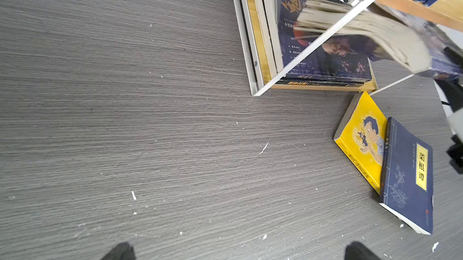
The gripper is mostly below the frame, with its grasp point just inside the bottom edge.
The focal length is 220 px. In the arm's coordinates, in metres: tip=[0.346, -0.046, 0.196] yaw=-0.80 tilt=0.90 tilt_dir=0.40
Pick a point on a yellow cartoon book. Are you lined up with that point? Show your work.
Yellow cartoon book: pixel (359, 136)
Where the gripper would land, going straight down: (168, 233)
Error right in the picture ≈ 0.341 m
Error up in the picture ≈ 0.151 m
Picture right, in the arm's axes = (cos(yaw), sin(yaw)) = (cos(-0.80), sin(-0.80)) = (0.697, -0.717)
Picture up, in the arm's axes = (-sin(yaw), cos(yaw)) = (0.717, 0.697)
Move = error right × picture right + error up × picture up = 0.341 × (0.697, -0.717) + 0.151 × (0.717, 0.697) = (0.346, -0.139) m
Target = tip + move = (0.346, -0.046) + (0.346, -0.139) = (0.692, -0.185) m
Distance to move = √(0.346² + (-0.139)²) = 0.373 m
Lined up (within 0.02 m)? 0.373 ≥ 0.02, so no
